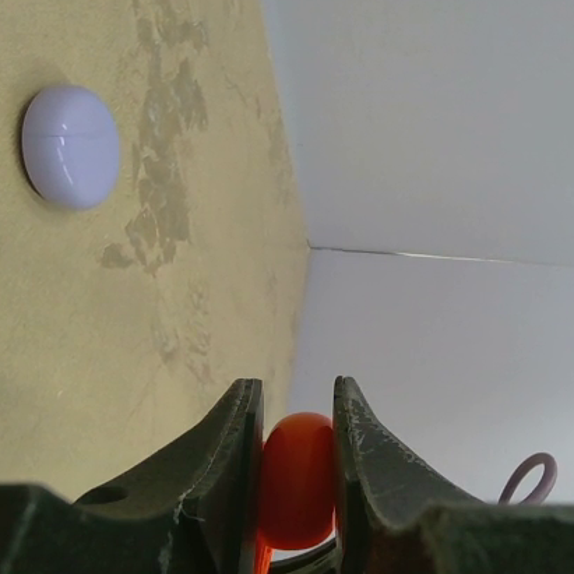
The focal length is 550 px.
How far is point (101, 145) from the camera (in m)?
0.22
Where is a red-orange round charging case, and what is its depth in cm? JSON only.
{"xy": [296, 474], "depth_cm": 11.9}
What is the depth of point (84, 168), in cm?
21.6
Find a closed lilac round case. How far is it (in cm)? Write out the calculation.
Position in the image: (70, 145)
Edges: (69, 85), (69, 208)
Span in pixels = 208 - 85 = 123 px
Physical span ~ 4.7 cm
Depth = focal length * physical span / span in pixels = 550 * 4.7 / 123 = 21.0 cm
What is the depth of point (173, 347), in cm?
37.2
